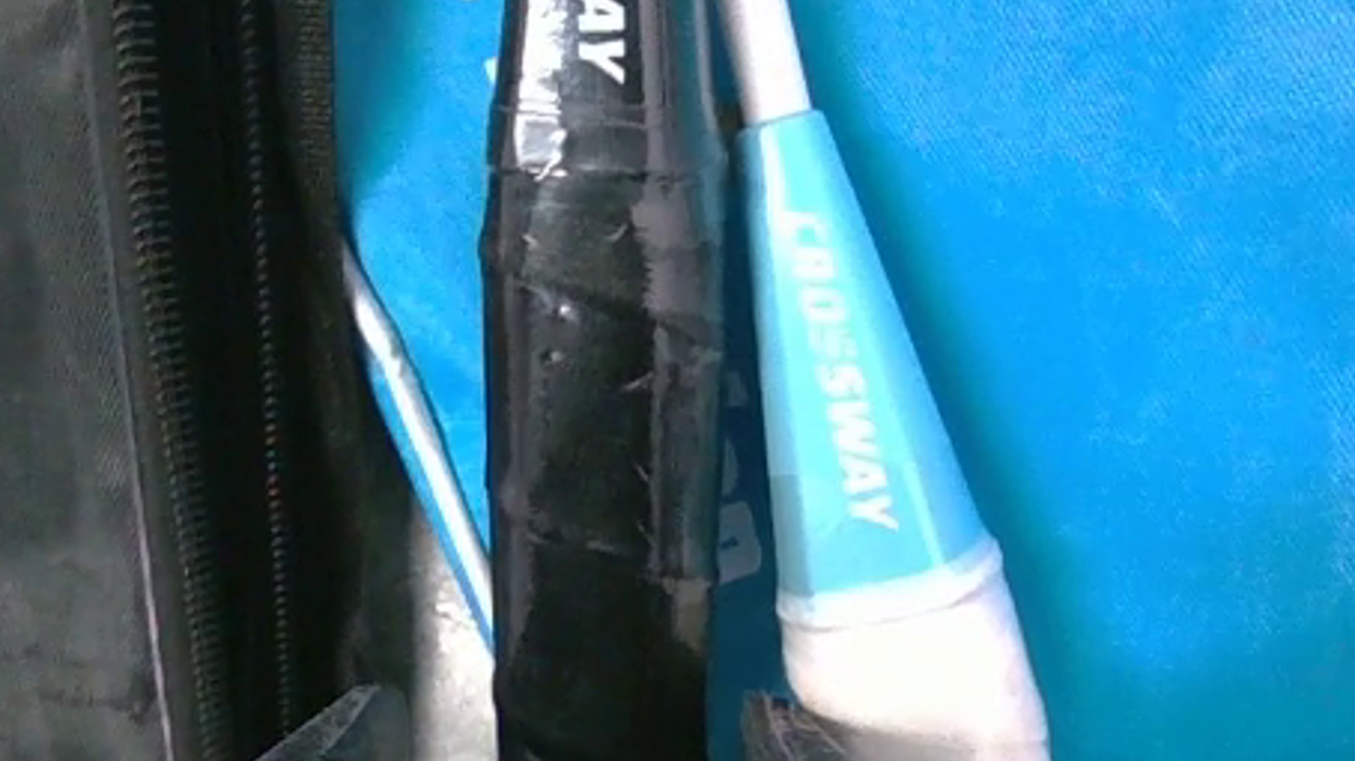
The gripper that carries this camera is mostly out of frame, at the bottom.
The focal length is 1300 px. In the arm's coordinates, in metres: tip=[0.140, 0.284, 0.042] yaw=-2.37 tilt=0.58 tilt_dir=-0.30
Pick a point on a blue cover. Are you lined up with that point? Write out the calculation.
Blue cover: at (1123, 34)
Where the gripper would land: (573, 726)
Error right in the picture: about 0.051 m
Error up in the picture: about 0.074 m
Picture right, in the arm's axes = (cos(yaw), sin(yaw)) = (cos(-2.37), sin(-2.37)) = (-0.717, -0.697)
Picture up, in the arm's axes = (-sin(yaw), cos(yaw)) = (0.697, -0.717)
Move = error right * picture right + error up * picture up = 0.051 * (-0.717, -0.697) + 0.074 * (0.697, -0.717) = (0.015, -0.089) m
Target = tip + move = (0.140, 0.284) + (0.015, -0.089) = (0.155, 0.195) m
Distance to move = sqrt(0.015^2 + (-0.089)^2) = 0.090 m
Lined up (within 0.02 m)? 0.090 >= 0.02, so no
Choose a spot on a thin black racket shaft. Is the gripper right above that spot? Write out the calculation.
Thin black racket shaft: at (604, 210)
Where the gripper would land: (573, 726)
Error right in the picture: about 0.006 m
Error up in the picture: about 0.058 m
Picture right, in the arm's axes = (cos(yaw), sin(yaw)) = (cos(-2.37), sin(-2.37)) = (-0.717, -0.697)
Picture up, in the arm's axes = (-sin(yaw), cos(yaw)) = (0.697, -0.717)
Move = error right * picture right + error up * picture up = 0.006 * (-0.717, -0.697) + 0.058 * (0.697, -0.717) = (0.036, -0.046) m
Target = tip + move = (0.140, 0.284) + (0.036, -0.046) = (0.176, 0.238) m
Distance to move = sqrt(0.036^2 + (-0.046)^2) = 0.058 m
Lined up (within 0.02 m)? 0.058 >= 0.02, so no
